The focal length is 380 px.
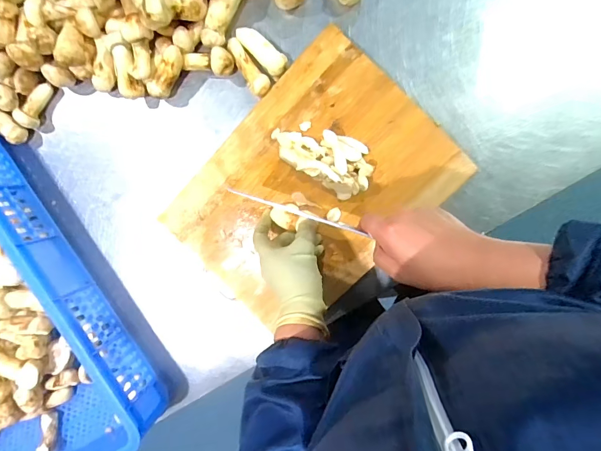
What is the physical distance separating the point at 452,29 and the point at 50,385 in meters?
0.83

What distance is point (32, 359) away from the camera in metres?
0.61

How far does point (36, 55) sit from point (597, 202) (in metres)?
1.77

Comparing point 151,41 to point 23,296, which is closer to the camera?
point 151,41

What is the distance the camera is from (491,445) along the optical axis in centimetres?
14.0

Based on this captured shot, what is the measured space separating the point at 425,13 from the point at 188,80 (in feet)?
1.14

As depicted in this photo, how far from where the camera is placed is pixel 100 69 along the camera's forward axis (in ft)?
1.83

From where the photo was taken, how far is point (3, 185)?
59.0 cm

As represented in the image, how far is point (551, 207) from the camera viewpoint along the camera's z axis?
5.002ft

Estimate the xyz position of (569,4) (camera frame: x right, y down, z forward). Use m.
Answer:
(0.345, -0.283, 0.487)

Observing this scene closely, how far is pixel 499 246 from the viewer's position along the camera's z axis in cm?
34.1

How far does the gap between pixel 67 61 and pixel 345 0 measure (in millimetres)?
390

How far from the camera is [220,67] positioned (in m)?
0.52

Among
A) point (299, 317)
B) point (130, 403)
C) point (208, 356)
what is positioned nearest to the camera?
point (299, 317)

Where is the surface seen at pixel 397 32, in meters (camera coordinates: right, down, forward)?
(0.132, -0.264, 0.519)

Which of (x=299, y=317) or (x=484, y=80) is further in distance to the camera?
(x=484, y=80)

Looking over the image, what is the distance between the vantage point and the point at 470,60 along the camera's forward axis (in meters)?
0.51

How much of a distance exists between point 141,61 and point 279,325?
1.334 feet

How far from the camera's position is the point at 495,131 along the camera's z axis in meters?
0.51

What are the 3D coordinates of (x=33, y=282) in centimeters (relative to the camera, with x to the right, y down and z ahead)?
(-37.7, 8.1, 53.8)

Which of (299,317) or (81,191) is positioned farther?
(81,191)

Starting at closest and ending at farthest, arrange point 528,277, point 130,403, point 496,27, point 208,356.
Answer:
1. point 528,277
2. point 496,27
3. point 130,403
4. point 208,356

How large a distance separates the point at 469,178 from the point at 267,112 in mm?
295
